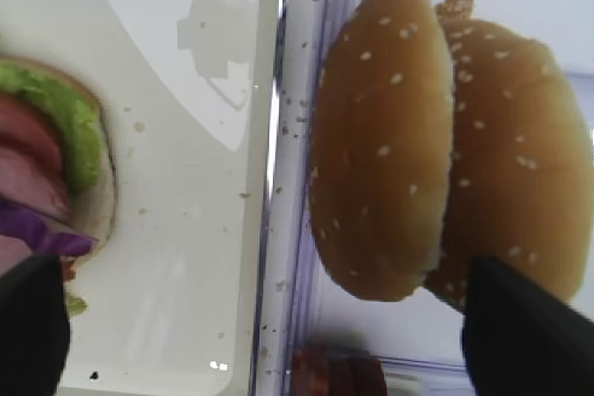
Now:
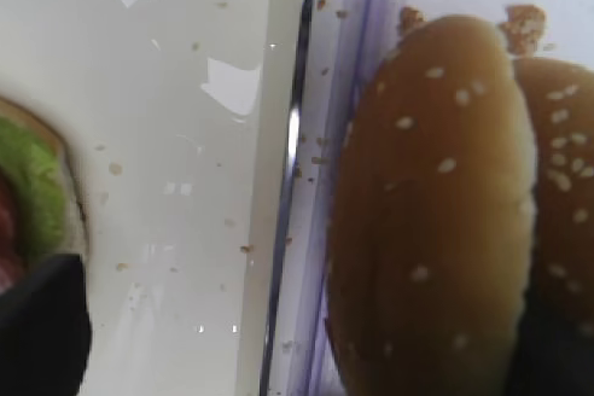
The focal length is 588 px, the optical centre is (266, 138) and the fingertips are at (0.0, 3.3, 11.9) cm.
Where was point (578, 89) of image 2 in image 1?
[473, 30]
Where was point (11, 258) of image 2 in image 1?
[59, 184]
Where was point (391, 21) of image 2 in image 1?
[354, 1]
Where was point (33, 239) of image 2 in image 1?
[75, 178]
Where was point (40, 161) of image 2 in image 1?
[82, 113]
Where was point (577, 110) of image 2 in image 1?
[469, 42]
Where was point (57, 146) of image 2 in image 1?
[94, 105]
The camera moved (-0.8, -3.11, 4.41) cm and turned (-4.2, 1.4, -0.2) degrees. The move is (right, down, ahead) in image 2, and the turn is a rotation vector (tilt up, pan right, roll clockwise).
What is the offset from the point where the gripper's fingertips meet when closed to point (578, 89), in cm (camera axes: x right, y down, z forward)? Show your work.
Same point in image 1: (473, 30)
Lens distortion: small
Without the rotation = (473, 30) rotated by (4.2, -1.4, 0.2) degrees = (461, -13)
Parallax in x = 461 - 578 = -117 px
Pixels from centre = 461 - 266 = 195 px
Depth = (focal length · move right - pixels from centre · move ahead) / parallax = (588 · (-0.8) - 195 · 4.41) / (-117) = (-470.4 - 859.95) / (-117) = -1330.35 / (-117) = 11.4 cm
Right of the camera = (x - centre x) · depth / focal length = (578 - 266) · 11.4 / 588 = 6.0 cm
Down from the camera = (y - centre y) · depth / focal length = (89 - 138) · 11.4 / 588 = -1.0 cm
Offset = (right, down, depth) - fingertips = (6.0, -1.0, 11.4) - (0.0, 3.3, 11.9) = (6.0, -4.3, -0.5) cm
Between the fingers? no
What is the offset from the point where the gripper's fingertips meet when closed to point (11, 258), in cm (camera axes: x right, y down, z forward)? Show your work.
Same point in image 1: (59, 184)
Lens distortion: small
Without the rotation = (59, 184) rotated by (4.2, -1.4, 0.2) degrees = (43, 140)
Parallax in y = 140 - 258 = -118 px
Pixels from centre = 140 - 138 = 2 px
Depth = (focal length · move down - pixels from centre · move ahead) / parallax = (588 · (-3.11) - 2 · 4.41) / (-118) = (-1828.68 - 8.82) / (-118) = -1837.5 / (-118) = 15.6 cm
Right of the camera = (x - centre x) · depth / focal length = (11 - 266) · 15.6 / 588 = -6.8 cm
Down from the camera = (y - centre y) · depth / focal length = (258 - 138) · 15.6 / 588 = 3.2 cm
Offset = (right, down, depth) - fingertips = (-6.8, 3.2, 15.6) - (0.0, 3.3, 11.9) = (-6.8, -0.1, 3.7) cm
Between the fingers? no
